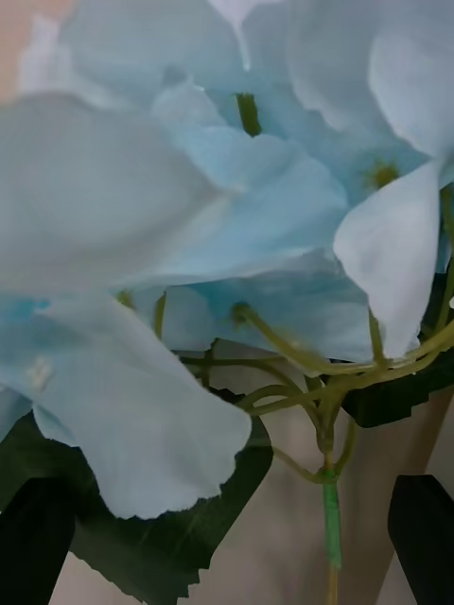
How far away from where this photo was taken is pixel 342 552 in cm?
12.9

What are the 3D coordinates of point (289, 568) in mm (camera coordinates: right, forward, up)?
(24, 130, -94)

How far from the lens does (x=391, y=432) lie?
12.6 cm

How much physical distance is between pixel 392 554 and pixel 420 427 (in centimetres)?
4.8

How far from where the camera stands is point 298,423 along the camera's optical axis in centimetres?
12.3

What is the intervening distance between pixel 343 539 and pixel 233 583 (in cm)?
4.2

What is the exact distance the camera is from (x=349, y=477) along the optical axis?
0.127 metres

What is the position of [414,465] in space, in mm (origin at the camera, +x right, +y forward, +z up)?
(67, 128, -56)

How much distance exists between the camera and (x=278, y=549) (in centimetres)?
12.9

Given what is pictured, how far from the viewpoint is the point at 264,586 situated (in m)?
0.130

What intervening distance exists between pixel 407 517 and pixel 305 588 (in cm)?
6.8

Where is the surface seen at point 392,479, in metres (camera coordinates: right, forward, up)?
(0.059, 0.128, -0.061)

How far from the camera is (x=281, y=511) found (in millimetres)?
127

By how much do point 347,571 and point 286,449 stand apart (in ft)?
0.170

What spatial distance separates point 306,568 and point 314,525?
0.055 ft

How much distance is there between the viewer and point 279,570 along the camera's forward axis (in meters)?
0.130

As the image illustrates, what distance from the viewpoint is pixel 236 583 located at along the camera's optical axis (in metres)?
0.129

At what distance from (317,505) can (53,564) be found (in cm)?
8.5
